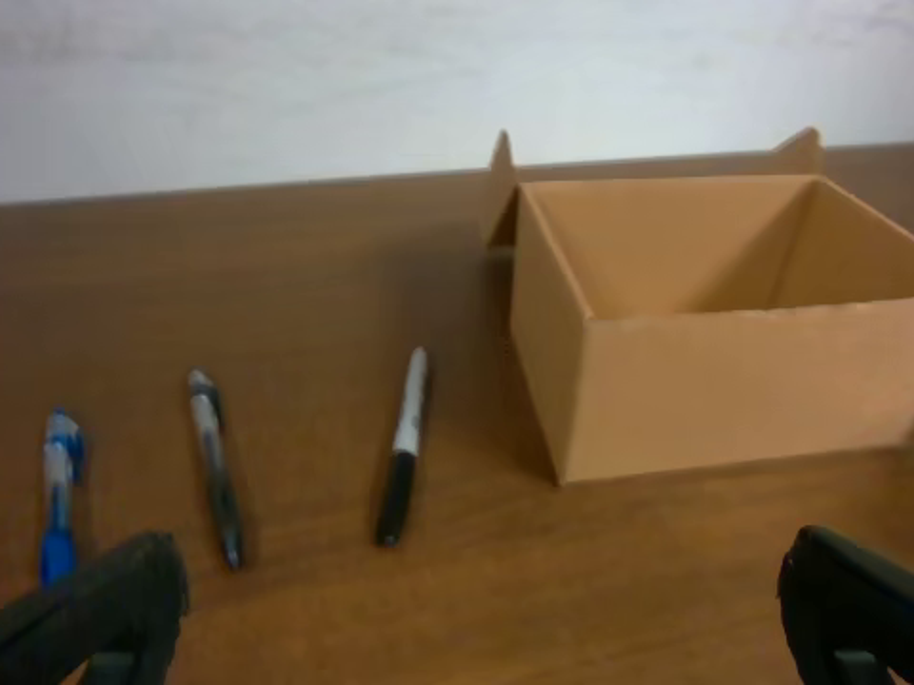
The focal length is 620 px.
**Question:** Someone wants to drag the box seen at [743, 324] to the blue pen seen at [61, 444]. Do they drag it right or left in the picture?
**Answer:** Left.

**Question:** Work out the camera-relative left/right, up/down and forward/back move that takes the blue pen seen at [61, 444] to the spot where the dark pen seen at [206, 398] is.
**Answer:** 5.9 cm to the right / 2.0 cm up / 3.0 cm forward.

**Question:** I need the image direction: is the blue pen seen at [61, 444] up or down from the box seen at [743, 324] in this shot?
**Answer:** Down.

